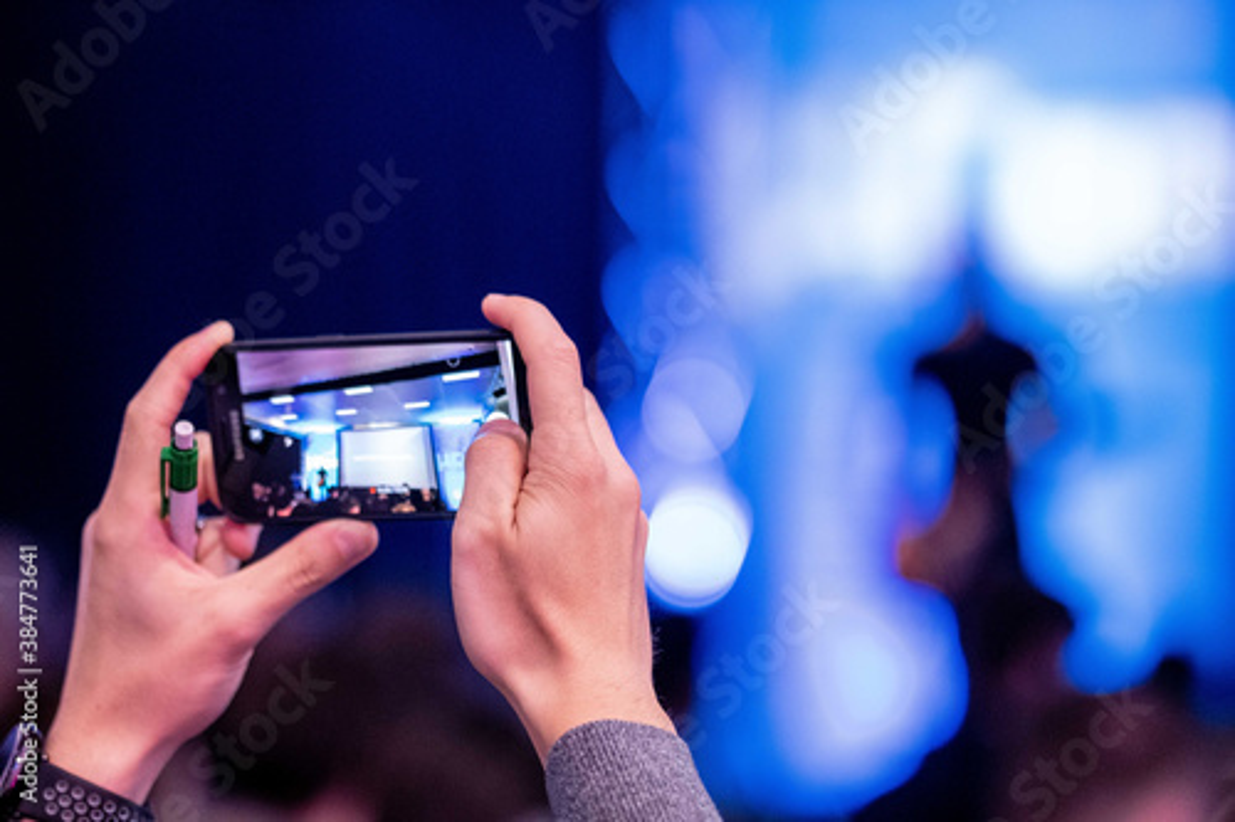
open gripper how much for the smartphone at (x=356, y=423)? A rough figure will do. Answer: Roughly 8 centimetres.
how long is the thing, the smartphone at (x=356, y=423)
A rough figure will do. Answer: Roughly 14 centimetres.
